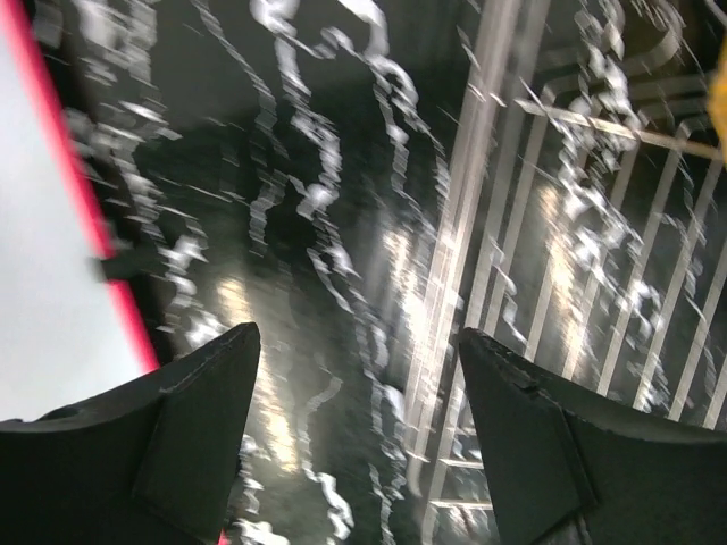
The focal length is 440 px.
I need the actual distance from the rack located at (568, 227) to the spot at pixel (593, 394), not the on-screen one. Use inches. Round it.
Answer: 9 in
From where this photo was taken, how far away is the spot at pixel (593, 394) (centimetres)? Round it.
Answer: Maybe 9 cm.
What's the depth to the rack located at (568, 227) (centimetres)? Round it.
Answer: 28 cm.
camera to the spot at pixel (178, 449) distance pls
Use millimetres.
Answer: 83 mm, roughly.
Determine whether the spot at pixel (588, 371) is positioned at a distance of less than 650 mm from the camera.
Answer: yes
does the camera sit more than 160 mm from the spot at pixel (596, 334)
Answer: yes
